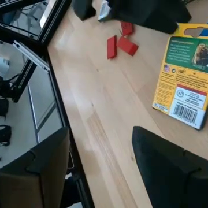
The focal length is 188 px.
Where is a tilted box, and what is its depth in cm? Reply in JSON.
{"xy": [193, 75], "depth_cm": 21.7}
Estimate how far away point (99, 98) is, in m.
0.39
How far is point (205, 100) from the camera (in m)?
0.21
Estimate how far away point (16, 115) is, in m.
3.40
